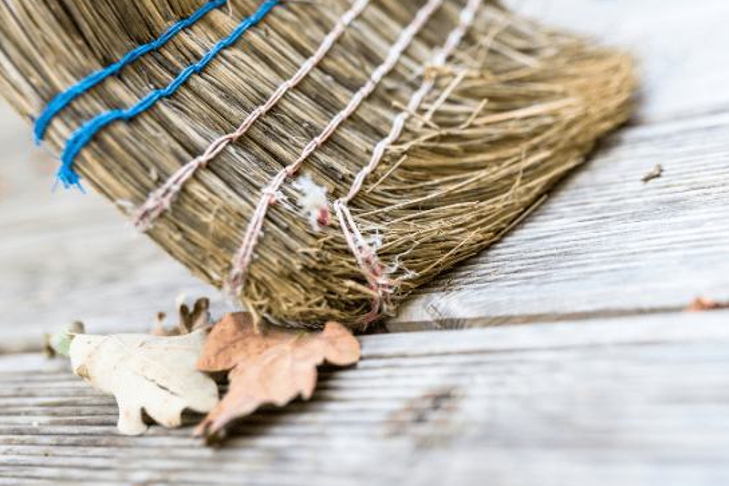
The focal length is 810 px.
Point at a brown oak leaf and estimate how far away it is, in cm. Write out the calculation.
Position in the image: (268, 364)
Edges: (194, 431), (353, 336)
Size in pixels = sqrt((353 - 194)**2 + (431 - 336)**2) = 185 px
Physical size ~ 10.0 cm
Depth = focal length * physical size / size in pixels = 810 * 10.0 / 185 = 43.8 cm
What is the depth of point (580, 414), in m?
0.365
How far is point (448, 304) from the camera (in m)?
0.474
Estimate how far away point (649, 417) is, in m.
0.353
